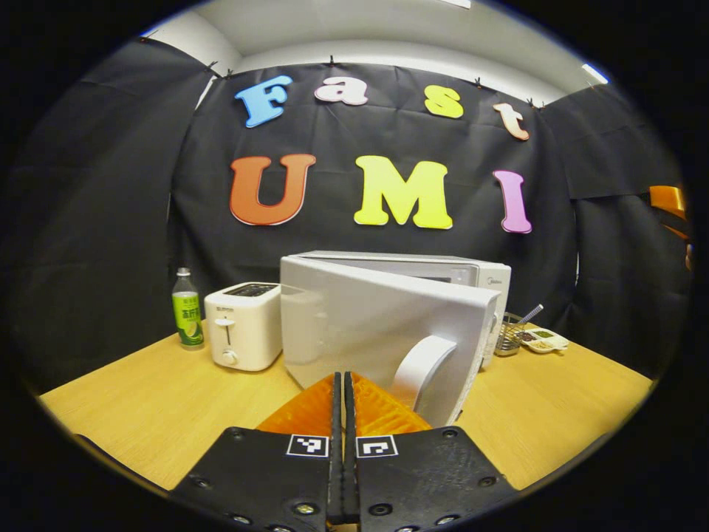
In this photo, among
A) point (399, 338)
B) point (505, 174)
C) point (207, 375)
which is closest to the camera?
point (399, 338)

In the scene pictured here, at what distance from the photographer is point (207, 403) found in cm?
25.0

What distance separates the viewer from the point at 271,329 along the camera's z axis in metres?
0.416

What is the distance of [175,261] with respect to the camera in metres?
0.679

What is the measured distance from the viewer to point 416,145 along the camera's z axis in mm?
771

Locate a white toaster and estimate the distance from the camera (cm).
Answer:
[244, 325], 36.0 cm

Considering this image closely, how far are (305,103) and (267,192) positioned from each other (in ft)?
1.585

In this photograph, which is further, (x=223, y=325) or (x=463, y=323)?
(x=223, y=325)

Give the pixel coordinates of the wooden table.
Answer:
(160, 403)

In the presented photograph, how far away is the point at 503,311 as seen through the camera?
1.155 ft

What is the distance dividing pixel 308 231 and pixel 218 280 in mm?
371

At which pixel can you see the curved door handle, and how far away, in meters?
(422, 369), 0.120 meters

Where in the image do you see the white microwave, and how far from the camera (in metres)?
(463, 270), 0.370 metres

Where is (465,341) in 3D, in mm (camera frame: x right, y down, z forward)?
(67, 51, 124)

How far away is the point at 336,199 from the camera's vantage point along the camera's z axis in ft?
2.489

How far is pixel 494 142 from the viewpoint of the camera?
742 millimetres

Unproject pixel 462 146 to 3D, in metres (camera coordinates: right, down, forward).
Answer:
(0.436, -0.545, 0.765)

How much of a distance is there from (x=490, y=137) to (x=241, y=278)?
3.852ft

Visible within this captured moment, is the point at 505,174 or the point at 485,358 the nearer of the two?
the point at 485,358

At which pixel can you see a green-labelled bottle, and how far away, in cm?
[187,310], 39.8 cm

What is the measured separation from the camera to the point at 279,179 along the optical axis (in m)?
0.733

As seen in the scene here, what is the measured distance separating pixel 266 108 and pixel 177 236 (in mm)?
675
